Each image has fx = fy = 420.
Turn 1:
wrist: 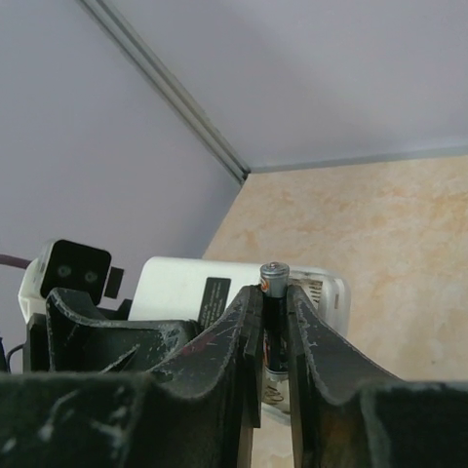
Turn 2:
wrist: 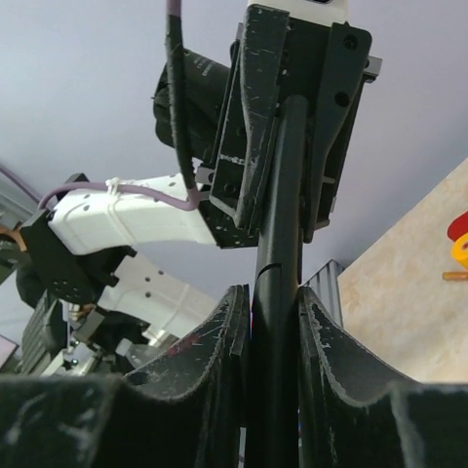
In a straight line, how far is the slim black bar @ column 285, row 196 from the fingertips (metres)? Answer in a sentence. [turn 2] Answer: The gap between the jaw tips and the slim black bar @ column 285, row 196 is about 0.036 metres.
